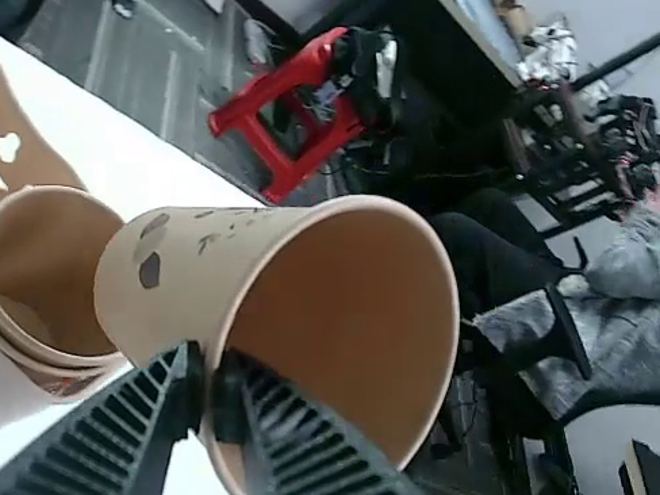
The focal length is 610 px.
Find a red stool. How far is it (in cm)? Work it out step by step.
Location: (306, 68)
Edges: (272, 72), (336, 147)
Size in pixels = sqrt((336 - 272)^2 + (147 - 72)^2) = 99 px
True size ≈ 29.3 cm
Depth = focal length * true size / size in pixels = 610 * 29.3 / 99 = 180.5 cm
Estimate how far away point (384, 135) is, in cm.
244.7
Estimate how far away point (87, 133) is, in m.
0.498
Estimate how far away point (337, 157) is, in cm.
244.7
